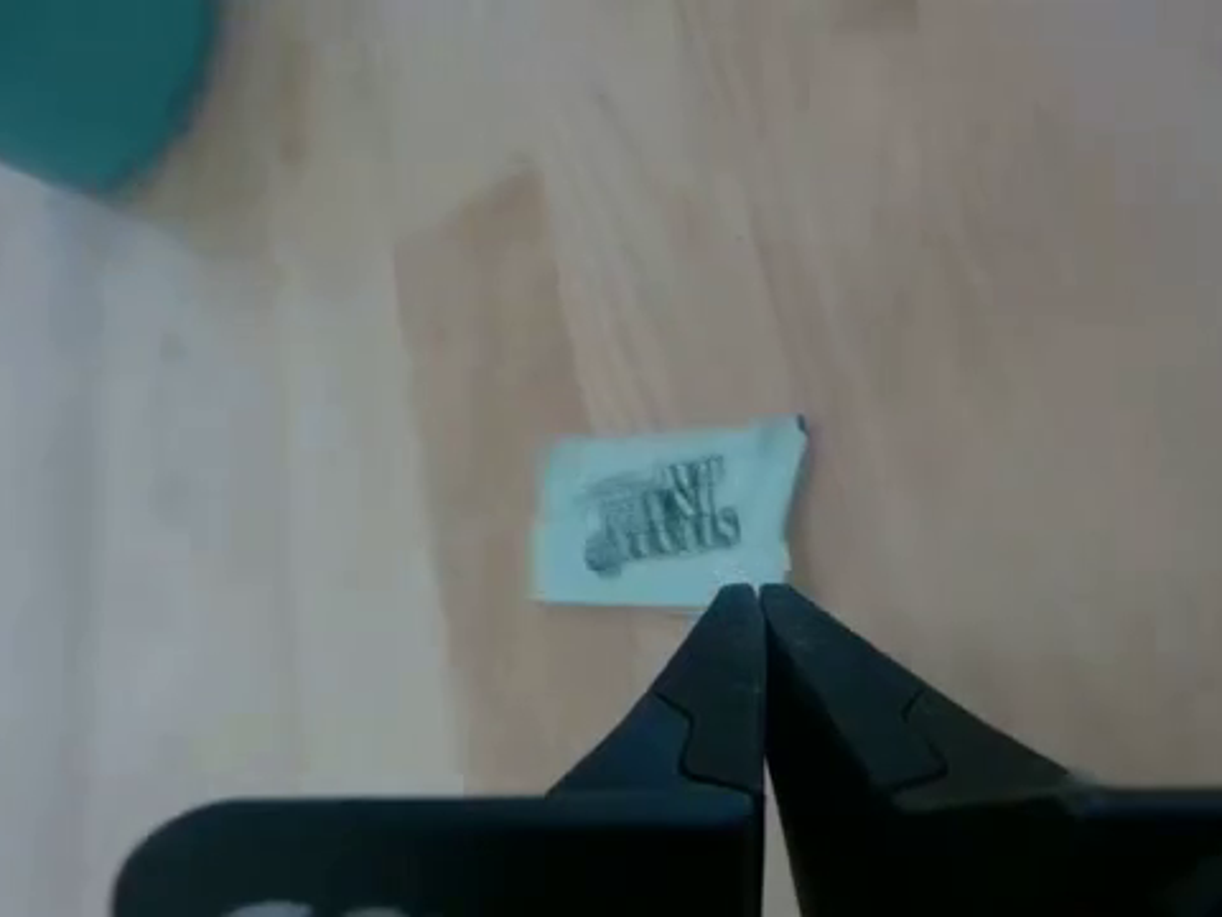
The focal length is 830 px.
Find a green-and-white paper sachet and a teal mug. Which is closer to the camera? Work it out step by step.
Green-and-white paper sachet: pixel (663, 510), depth ≈ 16.0 cm
Teal mug: pixel (47, 80), depth ≈ 27.1 cm
Comparison: 16.0 < 27.1
Closer: green-and-white paper sachet
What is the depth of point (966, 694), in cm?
12.7
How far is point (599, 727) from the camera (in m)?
0.16
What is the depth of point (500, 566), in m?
0.18
